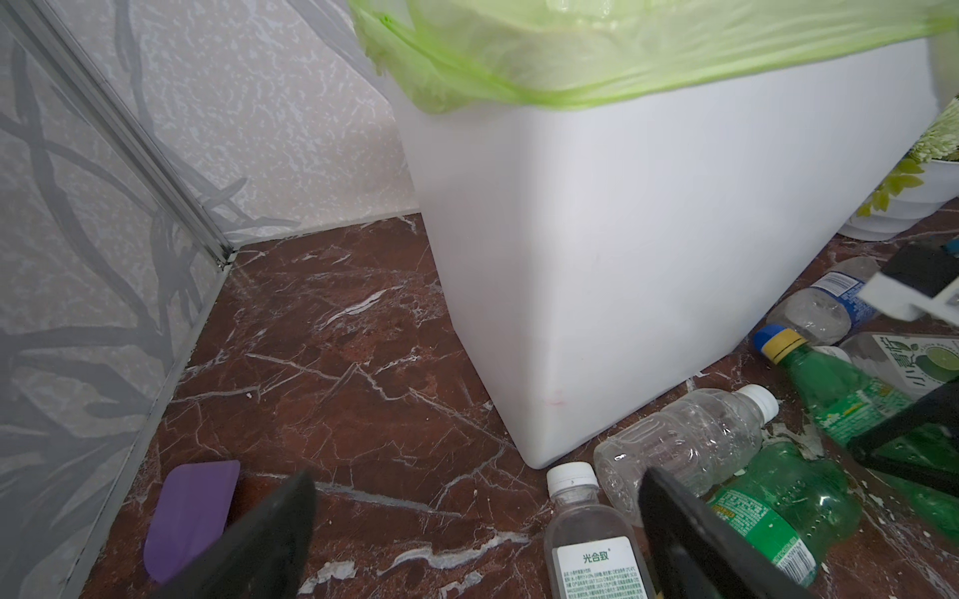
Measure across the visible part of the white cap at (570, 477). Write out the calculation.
True size ≈ 3.8 cm
Opposite edges: (547, 482), (594, 472)
Size in pixels = √((594 − 547)² + (482 − 472)²) = 48 px
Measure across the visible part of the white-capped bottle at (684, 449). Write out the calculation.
True size ≈ 16.7 cm
Opposite edges: (606, 493), (775, 399)
Size in pixels = √((775 − 606)² + (493 − 399)²) = 193 px
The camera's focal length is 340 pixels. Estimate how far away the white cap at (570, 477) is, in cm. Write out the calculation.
Depth = focal length × true size / size in pixels = 340 × 3.8 / 48 = 26.9 cm
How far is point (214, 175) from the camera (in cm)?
53.2
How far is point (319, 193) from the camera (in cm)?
58.3
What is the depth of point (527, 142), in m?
0.095
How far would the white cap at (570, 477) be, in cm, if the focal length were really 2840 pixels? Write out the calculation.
Depth = focal length × true size / size in pixels = 2840 × 3.8 / 48 = 224.8 cm
